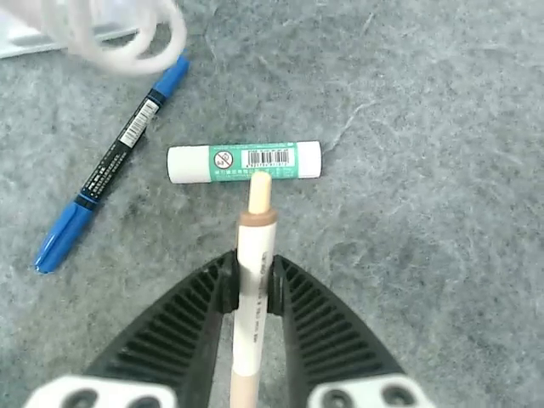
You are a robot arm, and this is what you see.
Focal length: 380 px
- Tell me if point 413,231 is beyond 500 millimeters from the camera.
- nope
- How far does the camera sit from point 450,155?
- It's about 221 millimeters away.
- depth check: point 292,142 vs point 302,315, which is farther
- Point 292,142, I'd say.
- What's the depth of point 443,370 in this frame?
- Its depth is about 205 millimeters.
- please estimate depth for point 460,235
- Estimated at 215 millimeters.
